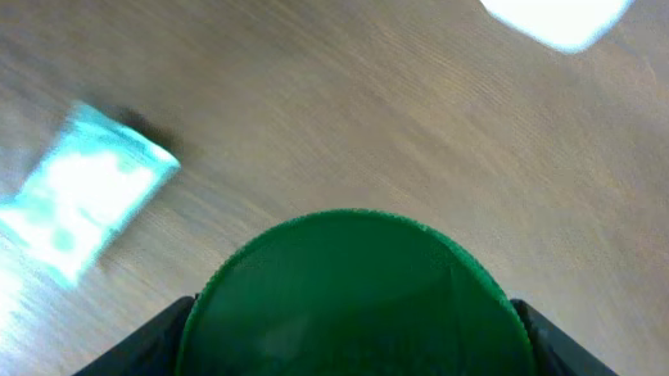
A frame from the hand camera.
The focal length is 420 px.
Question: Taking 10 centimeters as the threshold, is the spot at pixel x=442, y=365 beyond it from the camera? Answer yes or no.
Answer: No

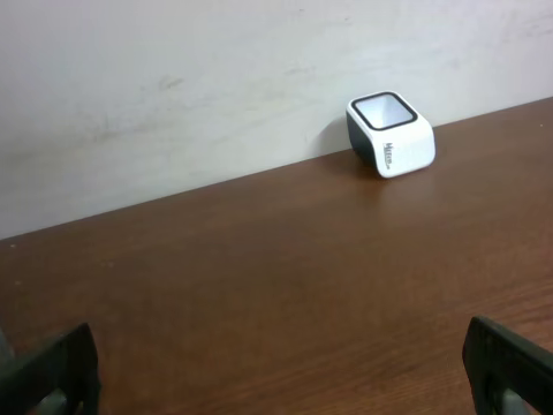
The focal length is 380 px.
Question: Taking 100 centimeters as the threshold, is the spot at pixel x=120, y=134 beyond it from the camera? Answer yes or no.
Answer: No

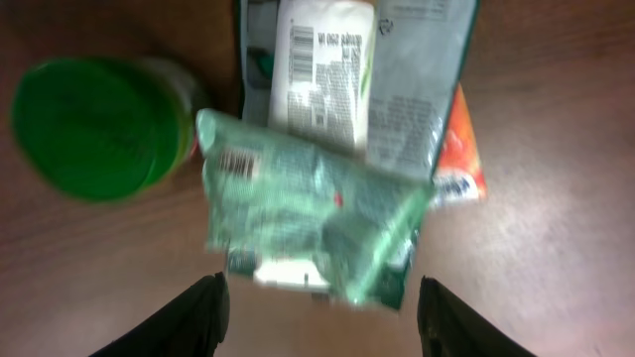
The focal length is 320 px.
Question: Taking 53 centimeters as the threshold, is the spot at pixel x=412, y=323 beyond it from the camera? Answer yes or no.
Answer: No

